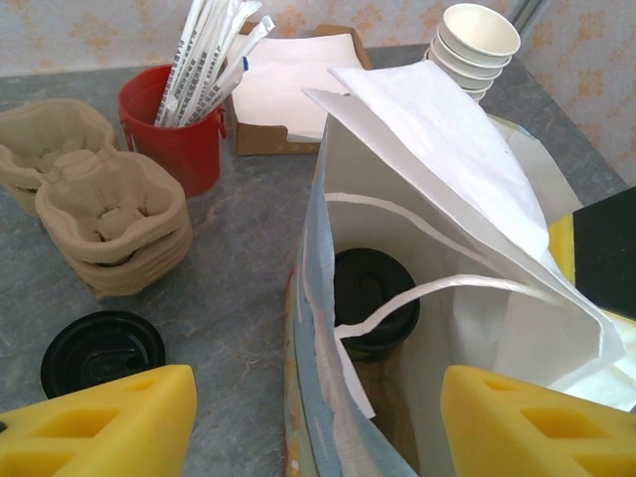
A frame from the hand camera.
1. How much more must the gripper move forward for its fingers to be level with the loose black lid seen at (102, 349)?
187 mm.
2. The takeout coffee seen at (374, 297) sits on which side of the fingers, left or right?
Right.
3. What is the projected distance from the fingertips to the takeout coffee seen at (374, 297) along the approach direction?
189 mm.
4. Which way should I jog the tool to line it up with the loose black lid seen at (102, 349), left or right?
Left.
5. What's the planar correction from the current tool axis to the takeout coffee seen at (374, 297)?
Right 44 mm, down 103 mm.
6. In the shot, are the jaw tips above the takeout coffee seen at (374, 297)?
No.
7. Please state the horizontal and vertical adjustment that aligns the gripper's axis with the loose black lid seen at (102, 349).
Left 185 mm, down 159 mm.
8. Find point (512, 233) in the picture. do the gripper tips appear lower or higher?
Lower.
